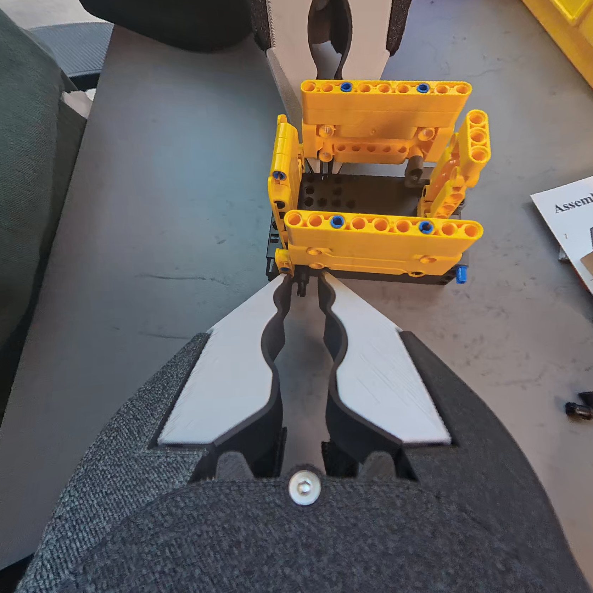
Measured from the camera, the spot at (258, 532) is 0.045 m away.
Of the pair the spot at (4, 588) and the spot at (256, 85), the one farther out is the spot at (256, 85).
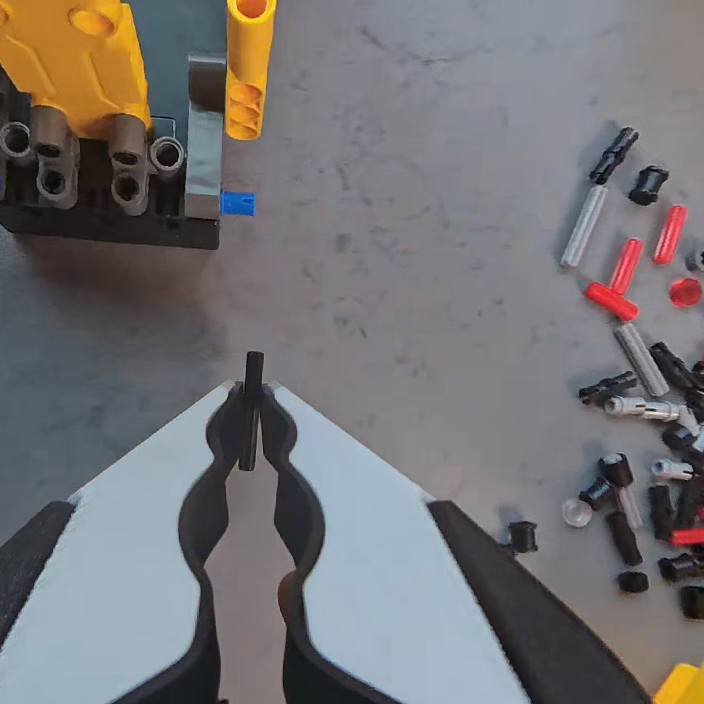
Measured from the camera, the spot at (651, 207) is 0.197 m away.
Of the pair the spot at (423, 694) and the spot at (357, 493), the one farther out is the spot at (357, 493).
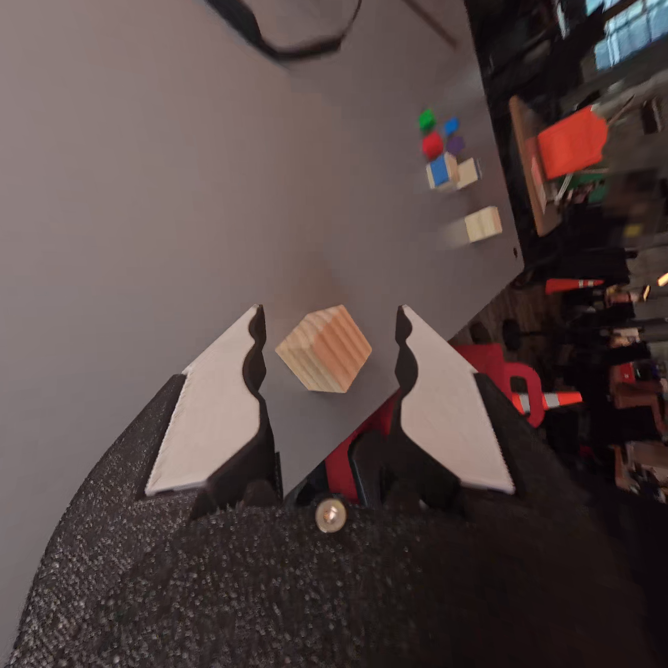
Measured from the camera, the spot at (495, 89) is 2.689 m away.
Of the pair the spot at (103, 306) and the spot at (1, 415), the one farther out is the spot at (103, 306).
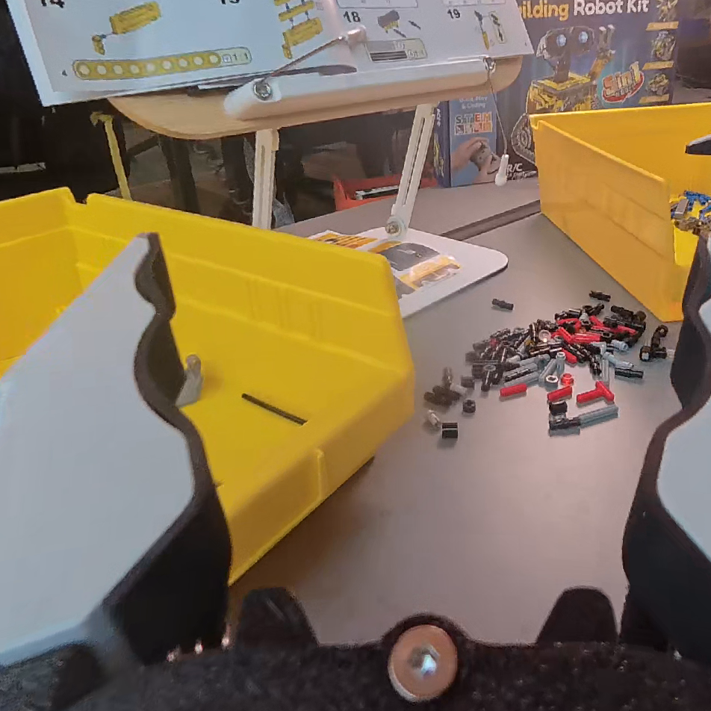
Measured from the camera, the spot at (125, 324) is 0.105 m away.
Of the pair the spot at (297, 294) and the spot at (514, 175), the one farther out is the spot at (514, 175).
